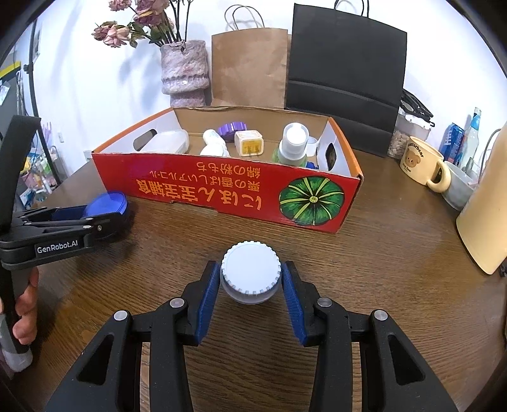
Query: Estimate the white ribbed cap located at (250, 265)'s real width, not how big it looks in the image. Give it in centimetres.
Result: 4
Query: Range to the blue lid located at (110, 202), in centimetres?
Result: 18
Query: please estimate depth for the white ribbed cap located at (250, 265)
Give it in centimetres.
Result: 11
